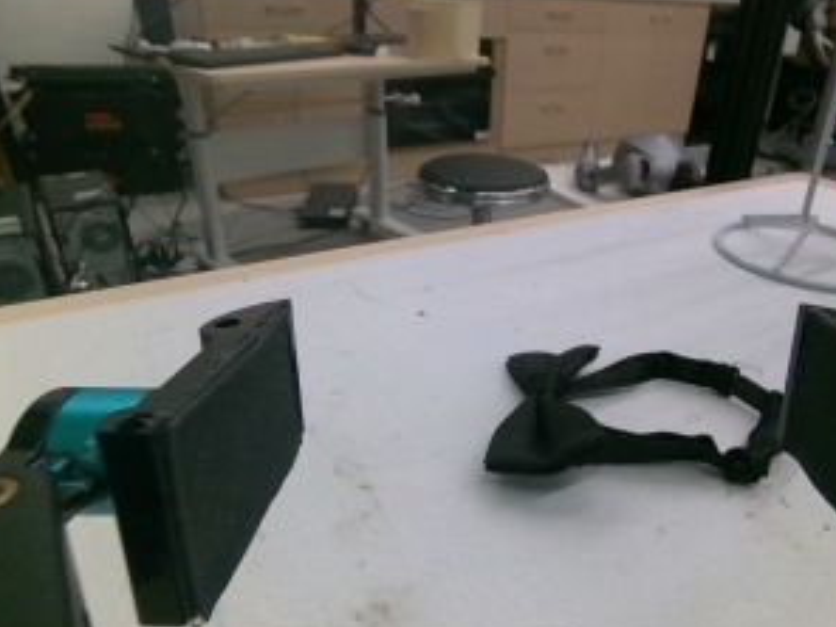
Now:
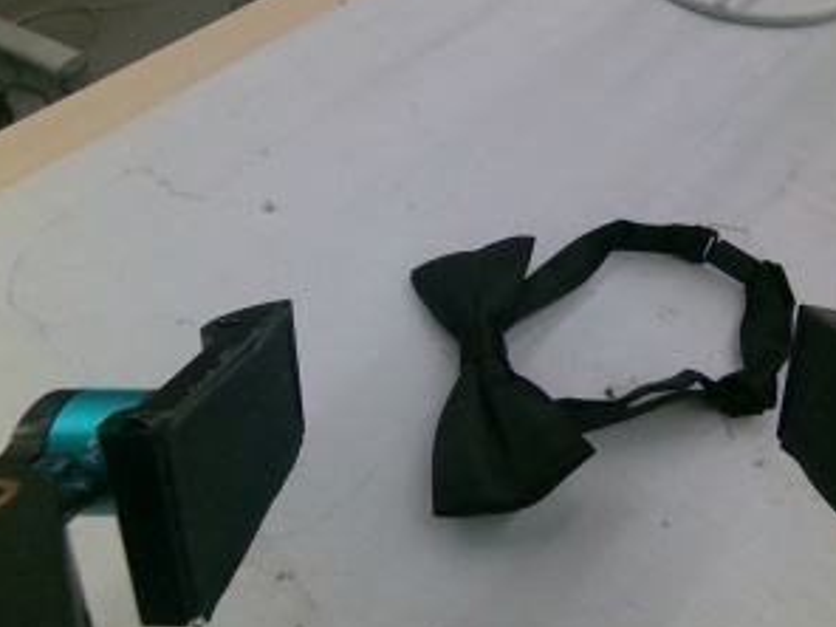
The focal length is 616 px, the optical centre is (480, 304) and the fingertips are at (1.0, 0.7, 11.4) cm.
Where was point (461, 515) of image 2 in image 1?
[505, 472]
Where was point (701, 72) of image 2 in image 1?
[755, 303]
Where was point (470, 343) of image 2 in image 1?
[536, 383]
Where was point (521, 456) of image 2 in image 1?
[556, 438]
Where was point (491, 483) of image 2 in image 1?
[531, 452]
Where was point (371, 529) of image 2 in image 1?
[434, 479]
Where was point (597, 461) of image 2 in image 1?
[616, 483]
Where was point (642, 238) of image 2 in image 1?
[683, 370]
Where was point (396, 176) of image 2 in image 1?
[512, 315]
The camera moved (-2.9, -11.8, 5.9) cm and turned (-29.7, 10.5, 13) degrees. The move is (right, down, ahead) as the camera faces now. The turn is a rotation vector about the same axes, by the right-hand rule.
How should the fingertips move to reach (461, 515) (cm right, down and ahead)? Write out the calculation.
Same point in image 1: (505, 472)
Lens distortion: small
Without the rotation = (505, 472) rotated by (29.7, -10.5, -13) degrees = (390, 150)
Disparity in y = 150 - 515 = -365 px
Pixels from centre = 150 - 304 = -154 px
Depth = (focal length * move down - pixels from centre * move ahead) / disparity = (616 * (-11.8) - (-154) * 5.9) / (-365) = (-7268.8 - (-908.6)) / (-365) = -6360.2 / (-365) = 17.4 cm
Right of the camera = (x - centre x) * depth / focal length = (461 - 480) * 17.4 / 616 = -0.5 cm
Down from the camera = (y - centre y) * depth / focal length = (515 - 304) * 17.4 / 616 = 6.0 cm
Offset = (right, down, depth) - fingertips = (-0.5, 6.0, 17.4) - (1.0, 0.7, 11.4) = (-1.5, 5.3, 6.0) cm
Between the fingers? no
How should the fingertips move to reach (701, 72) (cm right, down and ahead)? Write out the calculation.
Same point in image 1: (755, 303)
Lens distortion: small
Without the rotation = (755, 303) rotated by (29.7, -10.5, -13) degrees = (615, -95)
Disparity in y = -95 - 72 = -167 px
Pixels from centre = -95 - 304 = -399 px
Depth = (focal length * move down - pixels from centre * move ahead) / disparity = (616 * (-11.8) - (-399) * 5.9) / (-167) = (-7268.8 - (-2354.1)) / (-167) = -4914.7 / (-167) = 29.4 cm
Right of the camera = (x - centre x) * depth / focal length = (701 - 480) * 29.4 / 616 = 10.5 cm
Down from the camera = (y - centre y) * depth / focal length = (72 - 304) * 29.4 / 616 = -11.1 cm
Offset = (right, down, depth) - fingertips = (10.5, -11.1, 29.4) - (1.0, 0.7, 11.4) = (9.5, -11.8, 18.0) cm
Between the fingers? no
